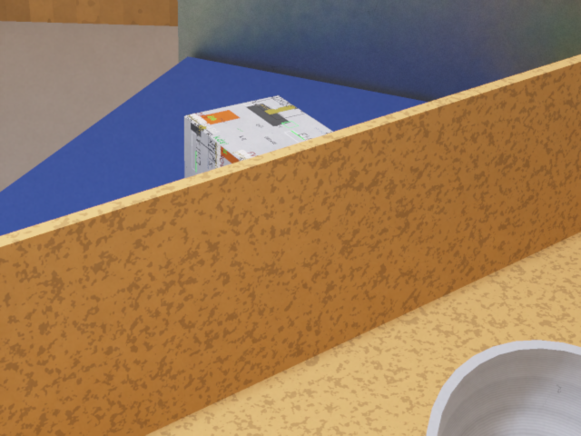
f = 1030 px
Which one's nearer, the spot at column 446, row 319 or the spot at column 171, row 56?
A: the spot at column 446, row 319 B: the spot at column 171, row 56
A: the spot at column 446, row 319
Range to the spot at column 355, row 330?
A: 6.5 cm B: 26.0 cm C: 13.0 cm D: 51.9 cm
D: 51.9 cm
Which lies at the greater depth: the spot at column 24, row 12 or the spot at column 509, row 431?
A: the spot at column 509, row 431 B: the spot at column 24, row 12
B: the spot at column 24, row 12
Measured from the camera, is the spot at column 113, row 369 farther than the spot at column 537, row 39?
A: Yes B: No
B: No
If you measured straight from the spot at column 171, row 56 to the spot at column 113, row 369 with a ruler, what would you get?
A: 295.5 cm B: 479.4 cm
A: 295.5 cm
